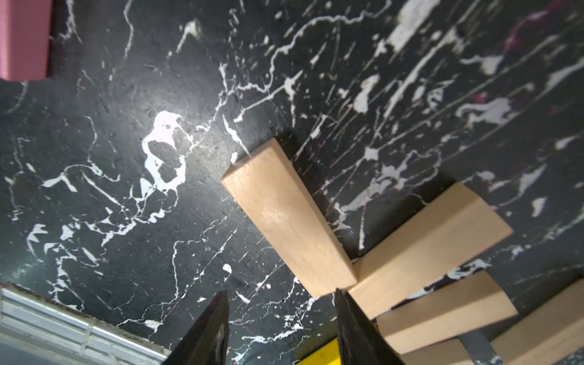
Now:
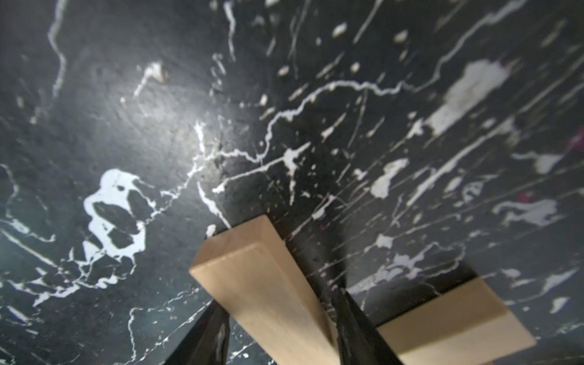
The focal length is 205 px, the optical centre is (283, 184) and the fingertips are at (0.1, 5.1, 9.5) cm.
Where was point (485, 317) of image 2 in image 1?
[461, 207]
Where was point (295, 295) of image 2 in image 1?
[301, 196]
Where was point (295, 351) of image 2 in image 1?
[308, 258]
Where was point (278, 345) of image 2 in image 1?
[293, 253]
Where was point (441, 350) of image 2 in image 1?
[429, 247]
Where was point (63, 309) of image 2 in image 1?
[123, 247]
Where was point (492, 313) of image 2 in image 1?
[466, 202]
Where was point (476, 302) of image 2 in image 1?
[455, 199]
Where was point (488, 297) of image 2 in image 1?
[463, 192]
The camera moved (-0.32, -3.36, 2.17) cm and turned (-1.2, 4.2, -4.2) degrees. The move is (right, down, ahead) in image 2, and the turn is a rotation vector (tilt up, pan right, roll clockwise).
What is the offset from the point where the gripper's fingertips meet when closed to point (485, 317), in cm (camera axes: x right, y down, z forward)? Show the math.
In image 1: (461, 207)
Lens distortion: small
Without the rotation = (461, 207) rotated by (1.2, -4.2, 4.2) degrees = (434, 213)
Disparity in y = 213 - 317 = -104 px
Pixels from centre = 213 - 184 = 29 px
Depth = (focal length * move down - pixels from centre * move ahead) / disparity = (205 * (-3.36) - 29 * 2.17) / (-104) = (-688.8 - 62.93) / (-104) = -751.73 / (-104) = 7.2 cm
Right of the camera: about 7.2 cm
Down from the camera: about 4.4 cm
From the fingertips = (right, down, depth) - fingertips = (7.2, 4.4, 7.2) - (0.1, 5.1, 9.5) = (7.1, -0.7, -2.3) cm
Is that point where the fingertips would close? no
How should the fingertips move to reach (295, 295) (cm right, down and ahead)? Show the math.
In image 1: (301, 196)
Lens distortion: small
Without the rotation = (301, 196) rotated by (1.2, -4.2, 4.2) degrees = (285, 192)
Disparity in y = 192 - 295 = -103 px
Pixels from centre = 192 - 184 = 8 px
Depth = (focal length * move down - pixels from centre * move ahead) / disparity = (205 * (-3.36) - 8 * 2.17) / (-103) = (-688.8 - 17.36) / (-103) = -706.16 / (-103) = 6.9 cm
Right of the camera: about 0.4 cm
Down from the camera: about 3.4 cm
From the fingertips = (right, down, depth) - fingertips = (0.4, 3.4, 6.9) - (0.1, 5.1, 9.5) = (0.3, -1.7, -2.6) cm
Is that point where the fingertips would close? no
